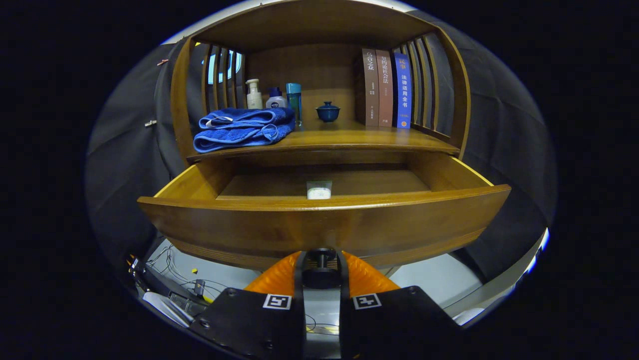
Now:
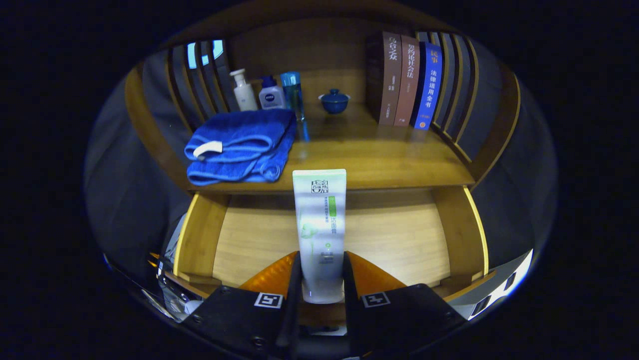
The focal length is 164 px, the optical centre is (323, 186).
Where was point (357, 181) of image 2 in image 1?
[348, 144]
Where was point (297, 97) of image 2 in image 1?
[297, 104]
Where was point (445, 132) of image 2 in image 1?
[424, 126]
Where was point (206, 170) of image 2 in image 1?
[213, 135]
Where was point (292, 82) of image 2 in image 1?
[295, 91]
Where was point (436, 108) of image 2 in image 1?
[413, 109]
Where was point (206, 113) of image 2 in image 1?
[221, 108]
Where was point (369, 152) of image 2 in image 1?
[357, 133]
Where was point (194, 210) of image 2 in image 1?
[186, 175]
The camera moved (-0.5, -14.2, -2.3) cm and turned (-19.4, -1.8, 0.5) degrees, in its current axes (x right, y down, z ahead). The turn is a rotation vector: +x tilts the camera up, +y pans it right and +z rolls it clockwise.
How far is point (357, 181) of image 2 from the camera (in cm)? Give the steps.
In image 1: (348, 144)
Lens distortion: too large to triangulate
Depth ~ 22.1 cm
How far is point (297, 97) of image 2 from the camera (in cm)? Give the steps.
In image 1: (297, 104)
Lens distortion: too large to triangulate
Depth ~ 29.5 cm
